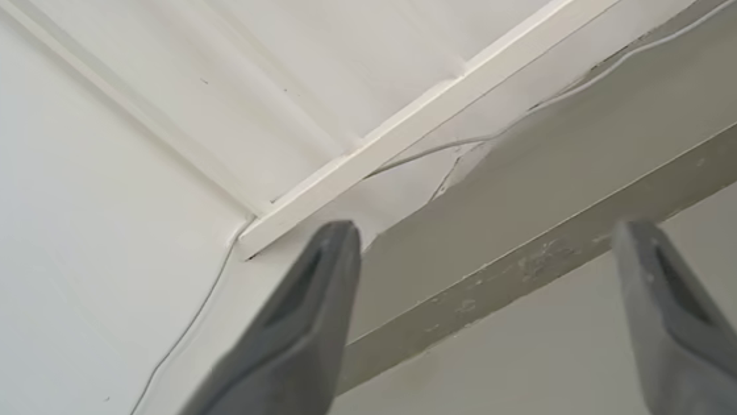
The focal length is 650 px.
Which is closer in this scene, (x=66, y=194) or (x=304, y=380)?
(x=304, y=380)

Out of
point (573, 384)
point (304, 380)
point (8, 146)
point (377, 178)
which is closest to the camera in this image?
point (304, 380)

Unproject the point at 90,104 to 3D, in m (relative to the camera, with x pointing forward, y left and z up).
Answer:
(0.950, 0.381, 0.143)

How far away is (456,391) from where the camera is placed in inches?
32.74

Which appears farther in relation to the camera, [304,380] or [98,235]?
[98,235]

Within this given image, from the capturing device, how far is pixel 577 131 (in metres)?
0.899

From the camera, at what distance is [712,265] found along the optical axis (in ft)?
2.121

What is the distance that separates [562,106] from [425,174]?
11.45 inches

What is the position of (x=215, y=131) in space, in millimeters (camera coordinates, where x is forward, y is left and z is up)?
(1021, 228, 117)

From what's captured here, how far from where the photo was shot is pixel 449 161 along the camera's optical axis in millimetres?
1166

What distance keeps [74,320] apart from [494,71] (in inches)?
26.84

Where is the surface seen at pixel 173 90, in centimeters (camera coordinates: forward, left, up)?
(99.1, 28.1, 17.3)

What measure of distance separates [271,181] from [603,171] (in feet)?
1.697

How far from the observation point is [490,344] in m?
0.842

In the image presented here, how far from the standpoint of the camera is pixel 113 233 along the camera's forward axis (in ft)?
3.223

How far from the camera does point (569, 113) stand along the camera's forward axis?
37.38 inches

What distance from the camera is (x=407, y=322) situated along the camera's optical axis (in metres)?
0.915

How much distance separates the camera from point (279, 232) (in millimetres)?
1028

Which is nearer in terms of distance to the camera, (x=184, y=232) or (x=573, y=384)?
(x=573, y=384)

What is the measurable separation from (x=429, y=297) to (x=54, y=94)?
0.579 metres

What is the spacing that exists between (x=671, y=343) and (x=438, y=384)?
81.7cm

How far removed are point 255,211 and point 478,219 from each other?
1.138ft

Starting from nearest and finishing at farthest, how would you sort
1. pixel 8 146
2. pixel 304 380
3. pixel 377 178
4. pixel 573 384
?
pixel 304 380, pixel 573 384, pixel 8 146, pixel 377 178
